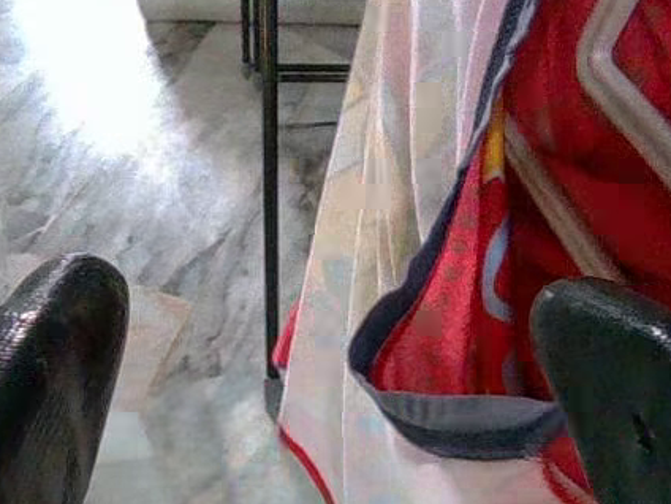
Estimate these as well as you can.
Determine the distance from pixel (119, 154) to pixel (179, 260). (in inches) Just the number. 10.7
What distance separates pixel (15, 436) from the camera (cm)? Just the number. 5.9
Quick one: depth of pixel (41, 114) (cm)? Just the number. 114.4
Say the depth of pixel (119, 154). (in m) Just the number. 1.090
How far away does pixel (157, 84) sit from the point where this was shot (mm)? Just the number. 1225
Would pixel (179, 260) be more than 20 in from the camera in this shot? Yes
